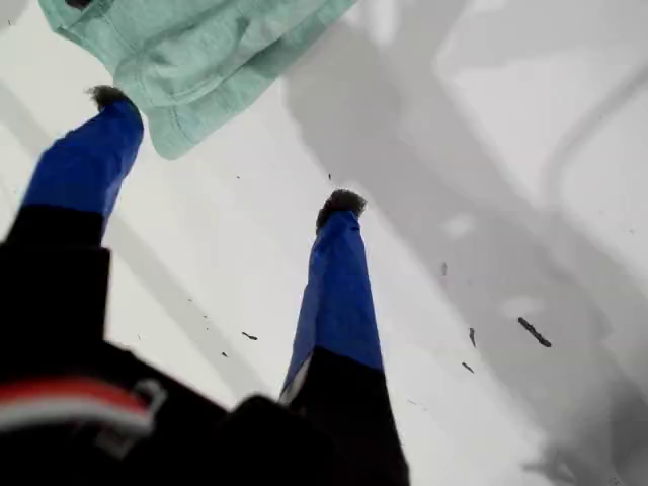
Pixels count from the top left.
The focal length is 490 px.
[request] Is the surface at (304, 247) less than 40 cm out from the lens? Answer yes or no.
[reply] yes
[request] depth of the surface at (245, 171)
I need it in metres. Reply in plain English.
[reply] Looking through the camera, the surface at (245, 171) is about 0.239 m away.
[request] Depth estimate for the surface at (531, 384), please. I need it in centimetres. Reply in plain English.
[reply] From where the picture was taken, the surface at (531, 384) is about 20.7 cm away.
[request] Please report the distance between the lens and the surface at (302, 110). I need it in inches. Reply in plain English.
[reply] From the viewpoint of this photo, the surface at (302, 110) is 8.1 in away.
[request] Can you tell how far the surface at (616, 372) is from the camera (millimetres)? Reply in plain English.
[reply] The surface at (616, 372) appears at a camera distance of 186 mm.
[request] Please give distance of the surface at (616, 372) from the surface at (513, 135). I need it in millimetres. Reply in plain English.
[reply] distance from the surface at (616, 372) to the surface at (513, 135) is roughly 98 mm
